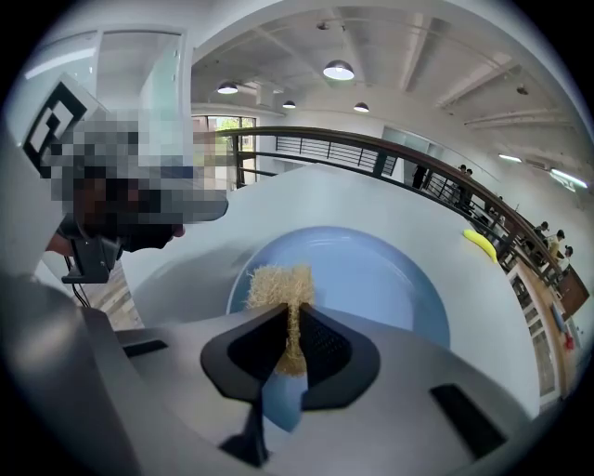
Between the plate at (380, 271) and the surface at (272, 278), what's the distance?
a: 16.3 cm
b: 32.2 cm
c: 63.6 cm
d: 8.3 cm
a
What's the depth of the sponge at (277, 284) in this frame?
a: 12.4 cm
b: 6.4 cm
a
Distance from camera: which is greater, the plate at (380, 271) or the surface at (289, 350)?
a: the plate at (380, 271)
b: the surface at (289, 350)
a
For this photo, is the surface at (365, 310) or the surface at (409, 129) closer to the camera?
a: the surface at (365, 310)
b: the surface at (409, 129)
a
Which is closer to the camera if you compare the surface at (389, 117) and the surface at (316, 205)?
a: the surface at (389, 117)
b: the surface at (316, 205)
b
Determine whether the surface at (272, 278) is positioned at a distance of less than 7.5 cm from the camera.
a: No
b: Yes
a
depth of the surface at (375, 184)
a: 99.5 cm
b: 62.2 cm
b
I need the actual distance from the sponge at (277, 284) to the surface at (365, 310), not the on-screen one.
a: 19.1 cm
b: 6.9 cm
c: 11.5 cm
c
